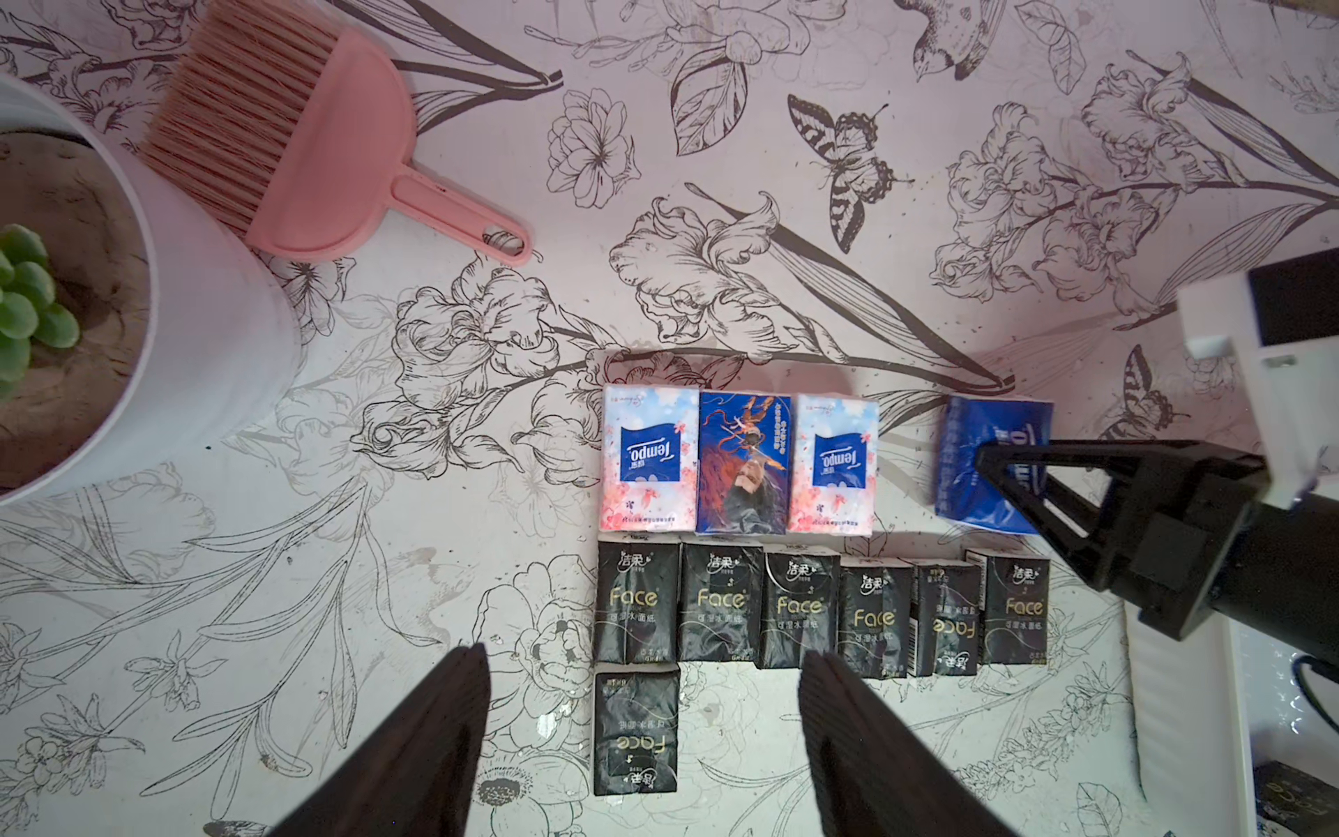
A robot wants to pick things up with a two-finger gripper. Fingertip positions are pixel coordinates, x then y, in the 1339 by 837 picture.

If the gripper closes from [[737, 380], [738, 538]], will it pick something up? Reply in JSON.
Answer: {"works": true}

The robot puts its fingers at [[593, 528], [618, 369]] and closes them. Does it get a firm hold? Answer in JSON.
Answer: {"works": false, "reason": "off_balance"}

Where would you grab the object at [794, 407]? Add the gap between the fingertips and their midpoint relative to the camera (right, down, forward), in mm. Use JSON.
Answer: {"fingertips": [[729, 540], [736, 378]], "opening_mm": 90, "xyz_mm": [49, 27, 280]}

